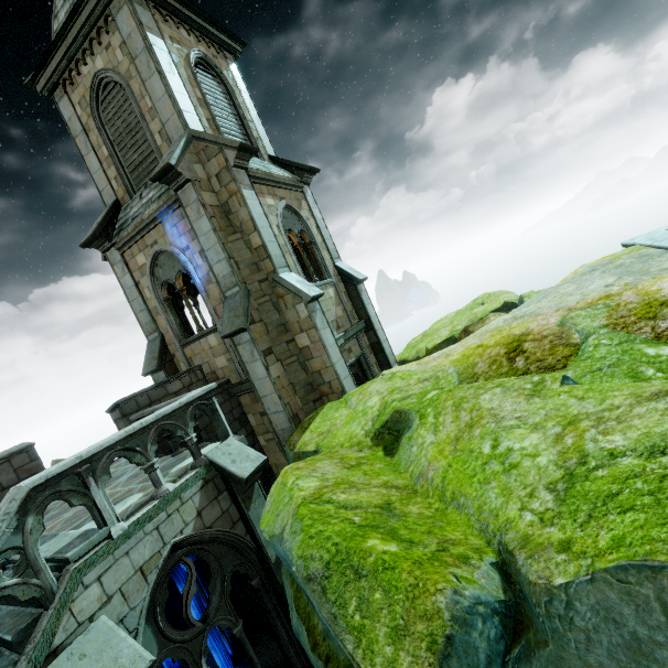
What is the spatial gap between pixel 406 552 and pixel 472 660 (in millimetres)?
769

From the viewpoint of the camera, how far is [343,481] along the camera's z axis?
4856 millimetres

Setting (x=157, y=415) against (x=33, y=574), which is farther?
(x=157, y=415)

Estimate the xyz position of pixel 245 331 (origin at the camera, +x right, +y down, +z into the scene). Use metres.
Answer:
(-2.55, -0.07, 10.09)

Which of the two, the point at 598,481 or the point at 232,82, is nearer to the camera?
the point at 598,481

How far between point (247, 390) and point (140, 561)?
245 inches

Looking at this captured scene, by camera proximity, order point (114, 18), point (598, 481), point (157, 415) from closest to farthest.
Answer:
point (598, 481)
point (157, 415)
point (114, 18)

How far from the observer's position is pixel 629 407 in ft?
10.3

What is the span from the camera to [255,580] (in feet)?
22.9

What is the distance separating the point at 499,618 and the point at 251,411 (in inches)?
383

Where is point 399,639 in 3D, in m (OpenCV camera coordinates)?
(0.47, 2.20, 2.53)

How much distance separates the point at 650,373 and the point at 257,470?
244 inches

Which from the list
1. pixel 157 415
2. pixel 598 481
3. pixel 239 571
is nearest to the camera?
pixel 598 481

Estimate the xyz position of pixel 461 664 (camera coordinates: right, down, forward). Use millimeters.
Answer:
(849, 2206, 2350)

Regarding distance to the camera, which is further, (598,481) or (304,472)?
(304,472)

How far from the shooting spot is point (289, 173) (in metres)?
13.7

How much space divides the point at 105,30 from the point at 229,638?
17.6m

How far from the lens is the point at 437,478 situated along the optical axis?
4.08 metres

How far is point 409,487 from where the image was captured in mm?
4453

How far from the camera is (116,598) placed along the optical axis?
193 inches

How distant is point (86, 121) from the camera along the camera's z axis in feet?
40.6

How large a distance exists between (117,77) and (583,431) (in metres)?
15.2

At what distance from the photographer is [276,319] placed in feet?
35.6
